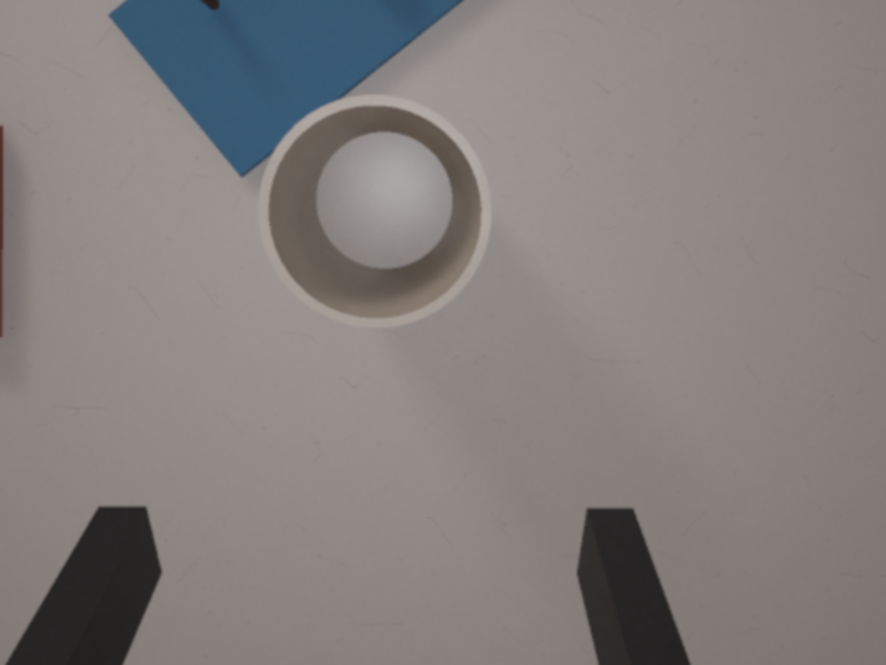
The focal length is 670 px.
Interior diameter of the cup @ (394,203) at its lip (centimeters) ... 9 cm
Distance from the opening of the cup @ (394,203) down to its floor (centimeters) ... 13 cm
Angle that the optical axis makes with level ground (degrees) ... 76°
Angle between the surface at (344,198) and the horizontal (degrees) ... 0°
